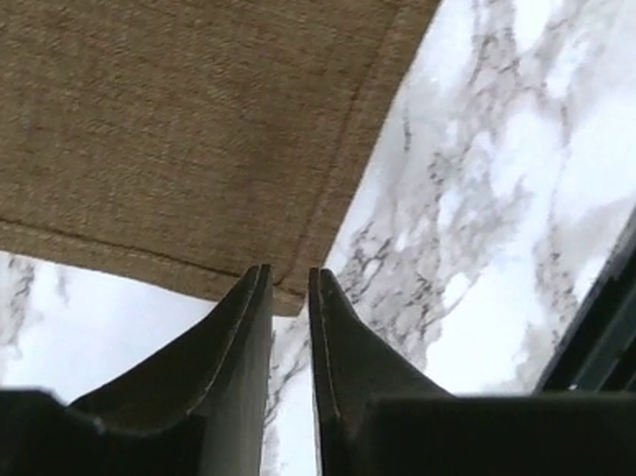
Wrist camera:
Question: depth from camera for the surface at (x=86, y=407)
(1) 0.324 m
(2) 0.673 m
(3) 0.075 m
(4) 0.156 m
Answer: 3

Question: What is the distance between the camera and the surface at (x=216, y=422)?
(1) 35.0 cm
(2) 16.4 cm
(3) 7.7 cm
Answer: 3

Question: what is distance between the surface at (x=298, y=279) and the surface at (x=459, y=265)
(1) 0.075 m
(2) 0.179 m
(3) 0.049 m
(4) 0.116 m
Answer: 3

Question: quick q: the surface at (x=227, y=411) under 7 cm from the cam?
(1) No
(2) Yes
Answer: 1

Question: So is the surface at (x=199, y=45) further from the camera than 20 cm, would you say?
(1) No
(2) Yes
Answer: 1

